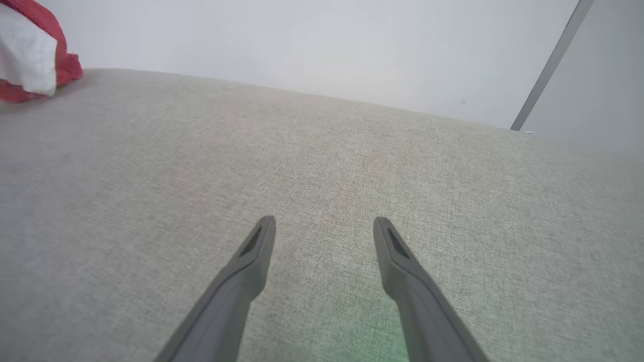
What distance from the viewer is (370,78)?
51.2 centimetres

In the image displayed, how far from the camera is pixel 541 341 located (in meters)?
0.114

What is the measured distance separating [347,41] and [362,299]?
1.602ft

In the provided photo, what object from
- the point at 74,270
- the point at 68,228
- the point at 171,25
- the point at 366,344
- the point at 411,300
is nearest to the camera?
the point at 411,300

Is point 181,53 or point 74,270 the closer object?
point 74,270

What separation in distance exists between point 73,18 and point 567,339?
1096 mm

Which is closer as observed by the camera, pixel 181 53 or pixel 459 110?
pixel 459 110

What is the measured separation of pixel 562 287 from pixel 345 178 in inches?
5.77

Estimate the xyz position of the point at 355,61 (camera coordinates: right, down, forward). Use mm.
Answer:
(71, -244, 500)

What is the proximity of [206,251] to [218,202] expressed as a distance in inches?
1.54

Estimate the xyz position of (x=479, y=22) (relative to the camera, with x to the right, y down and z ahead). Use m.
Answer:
(0.260, -0.260, 0.392)

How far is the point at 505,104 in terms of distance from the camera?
0.454 m

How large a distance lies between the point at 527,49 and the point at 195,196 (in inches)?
21.01

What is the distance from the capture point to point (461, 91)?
0.467 metres

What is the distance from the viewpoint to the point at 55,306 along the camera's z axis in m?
0.127

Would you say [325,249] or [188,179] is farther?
[188,179]

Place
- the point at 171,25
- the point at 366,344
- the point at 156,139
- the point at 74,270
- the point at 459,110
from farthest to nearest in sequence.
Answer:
1. the point at 171,25
2. the point at 459,110
3. the point at 156,139
4. the point at 74,270
5. the point at 366,344

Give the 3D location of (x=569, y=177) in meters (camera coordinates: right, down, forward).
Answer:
(0.218, -0.003, 0.207)

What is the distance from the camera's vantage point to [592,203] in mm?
183

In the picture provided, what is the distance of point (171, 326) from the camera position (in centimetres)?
12.0

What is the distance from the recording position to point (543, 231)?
16.1 cm

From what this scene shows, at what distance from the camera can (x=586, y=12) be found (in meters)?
0.346

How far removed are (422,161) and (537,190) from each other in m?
0.090
